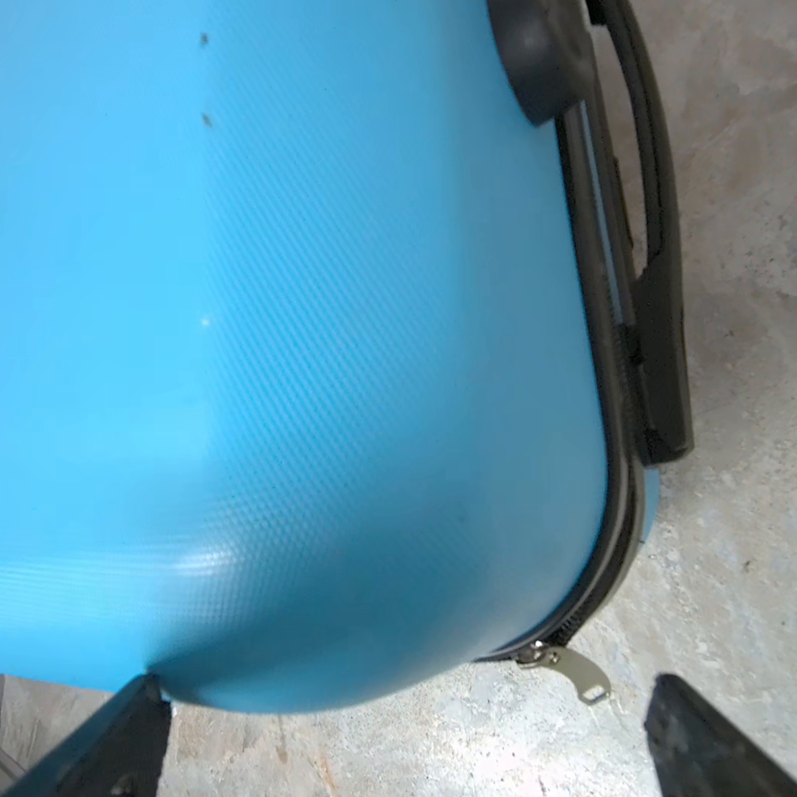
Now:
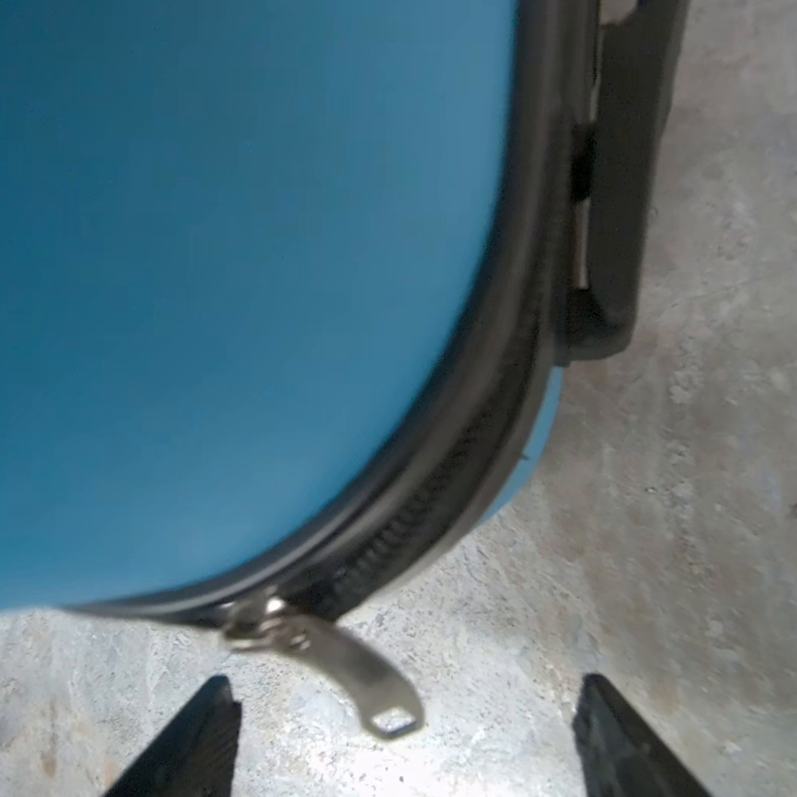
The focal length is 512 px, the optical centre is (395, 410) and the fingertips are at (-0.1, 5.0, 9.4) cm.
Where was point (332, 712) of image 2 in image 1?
[463, 712]
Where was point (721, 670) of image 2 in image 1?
[709, 674]
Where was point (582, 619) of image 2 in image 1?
[617, 644]
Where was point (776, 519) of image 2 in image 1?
[734, 573]
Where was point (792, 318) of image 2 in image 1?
[732, 436]
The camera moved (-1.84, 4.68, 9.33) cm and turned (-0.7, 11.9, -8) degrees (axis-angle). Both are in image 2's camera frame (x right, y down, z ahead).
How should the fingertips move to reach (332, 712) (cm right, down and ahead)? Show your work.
Same point in image 1: (463, 712)
Lens distortion: small, but non-square pixels can throw off triangulation
Estimated depth ≈ 17.8 cm
Right of the camera ≈ -2.1 cm
Down from the camera ≈ 9.7 cm
Offset = (right, down, depth) - fingertips = (-2.1, 9.7, 17.8) - (-0.1, 5.0, 9.4) = (-2.0, 4.7, 8.4) cm
Between the fingers? no
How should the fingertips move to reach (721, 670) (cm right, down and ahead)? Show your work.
Same point in image 1: (709, 674)
Lens distortion: small
With the camera's turn undone = (709, 674) rotated by (0.7, -11.9, 8) degrees = (542, 673)
Disparity in x = 542 - 721 = -179 px
Pixels from centre = 542 - 395 = 147 px
Depth = (focal length · move right - pixels from centre · move ahead) / disparity = (512 · (-1.84) - 147 · 9.33) / (-179) = (-942.08 - 1371.51) / (-179) = -2313.59 / (-179) = 12.9 cm
Right of the camera ≈ 8.3 cm
Down from the camera ≈ 6.1 cm
Offset = (right, down, depth) - fingertips = (8.3, 6.1, 12.9) - (-0.1, 5.0, 9.4) = (8.4, 1.1, 3.5) cm
Between the fingers? no
